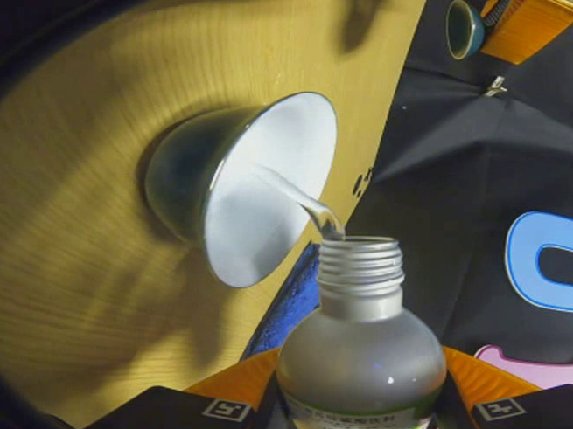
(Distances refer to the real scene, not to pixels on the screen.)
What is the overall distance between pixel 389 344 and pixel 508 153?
1.711 feet

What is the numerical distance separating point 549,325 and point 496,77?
0.60m

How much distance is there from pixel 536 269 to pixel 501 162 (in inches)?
9.34

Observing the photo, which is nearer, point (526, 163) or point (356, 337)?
point (356, 337)

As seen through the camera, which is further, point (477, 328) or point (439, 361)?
point (477, 328)

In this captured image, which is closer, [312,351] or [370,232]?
[312,351]

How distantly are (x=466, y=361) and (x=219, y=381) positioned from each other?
105 millimetres

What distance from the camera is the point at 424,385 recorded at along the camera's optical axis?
66 mm

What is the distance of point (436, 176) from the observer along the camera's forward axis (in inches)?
17.82

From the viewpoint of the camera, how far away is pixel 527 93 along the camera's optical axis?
368mm

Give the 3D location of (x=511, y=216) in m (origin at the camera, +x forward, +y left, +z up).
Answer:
(0.366, -0.382, 0.008)

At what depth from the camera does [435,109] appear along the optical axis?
18.91 inches

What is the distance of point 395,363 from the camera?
0.07 m

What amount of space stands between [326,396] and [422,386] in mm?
32

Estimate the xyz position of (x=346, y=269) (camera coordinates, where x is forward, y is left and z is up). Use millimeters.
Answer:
(84, -19, -20)

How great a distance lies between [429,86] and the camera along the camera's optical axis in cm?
49.7

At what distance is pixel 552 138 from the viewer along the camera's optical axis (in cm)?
33.6

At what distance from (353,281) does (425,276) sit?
16.59 inches

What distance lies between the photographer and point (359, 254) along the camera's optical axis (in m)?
0.08

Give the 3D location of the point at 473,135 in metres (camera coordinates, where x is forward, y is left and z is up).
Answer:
(0.433, -0.347, 0.190)

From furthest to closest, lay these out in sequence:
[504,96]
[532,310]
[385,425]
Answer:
[504,96] > [532,310] > [385,425]

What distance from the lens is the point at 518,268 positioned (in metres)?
0.34

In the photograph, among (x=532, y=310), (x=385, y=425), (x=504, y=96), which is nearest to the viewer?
(x=385, y=425)
